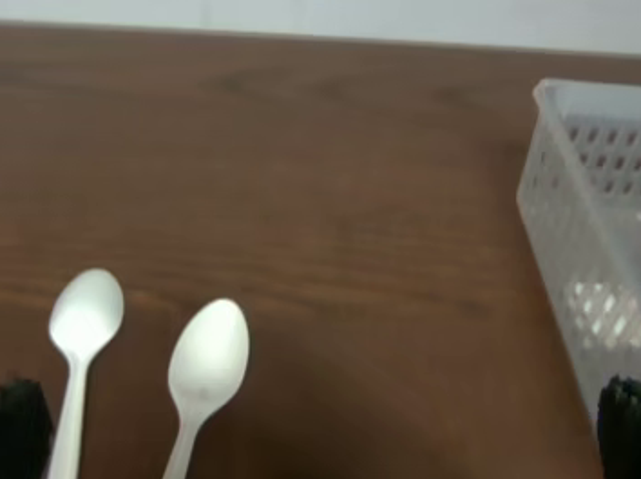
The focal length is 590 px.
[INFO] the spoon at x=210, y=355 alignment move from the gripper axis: left 2.1 inches, down 5.0 inches
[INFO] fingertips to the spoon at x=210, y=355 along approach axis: 6.4 inches
